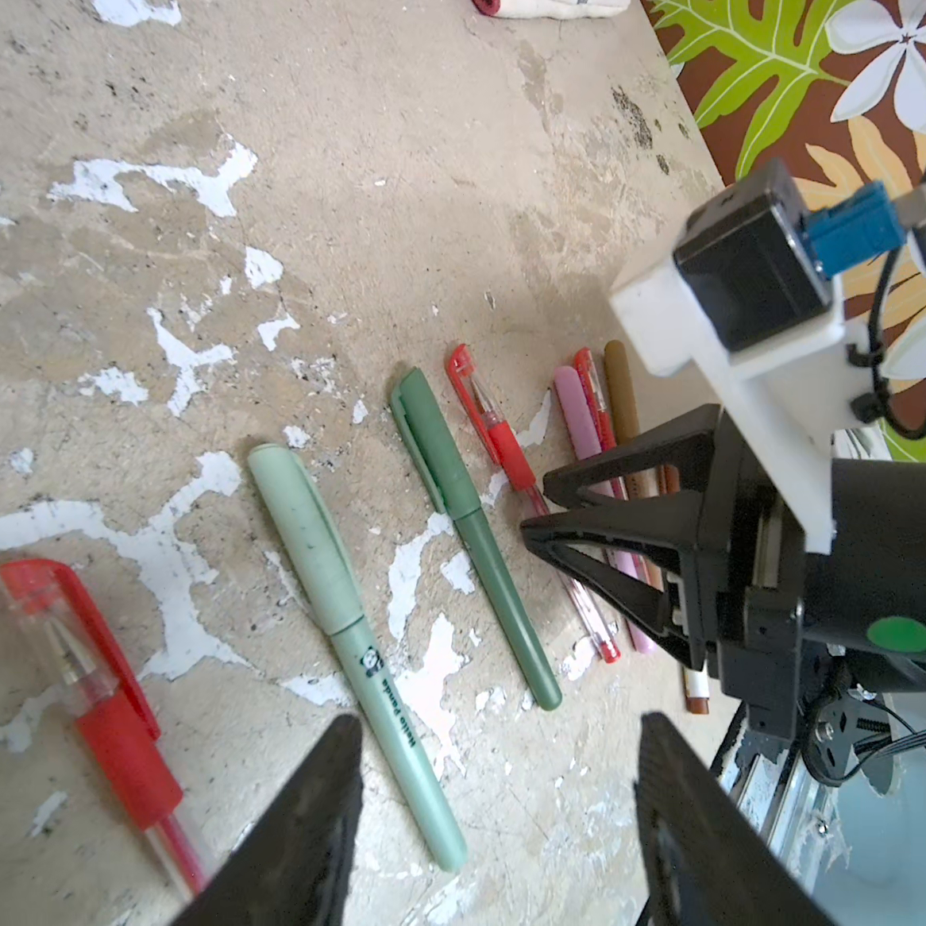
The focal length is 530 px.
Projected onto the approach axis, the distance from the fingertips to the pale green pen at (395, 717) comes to 5.1 cm.
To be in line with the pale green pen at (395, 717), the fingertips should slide 3.1 cm to the left.
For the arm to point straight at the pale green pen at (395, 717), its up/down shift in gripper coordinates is 5.6 cm down.
